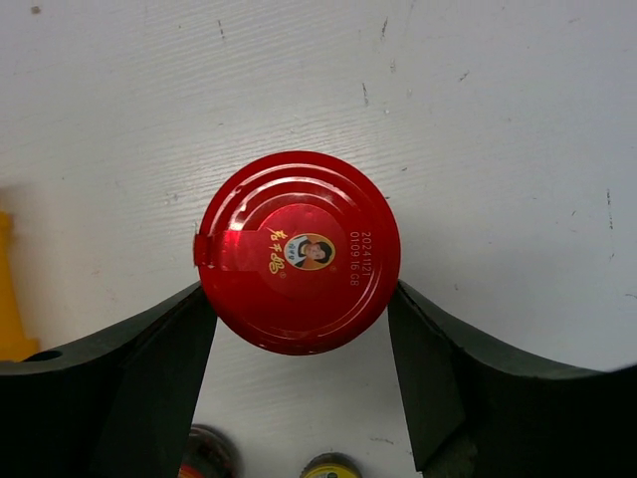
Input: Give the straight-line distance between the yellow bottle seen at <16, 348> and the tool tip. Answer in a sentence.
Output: I estimate 0.221 metres.
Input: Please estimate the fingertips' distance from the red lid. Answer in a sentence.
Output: The red lid is 0.036 metres away.
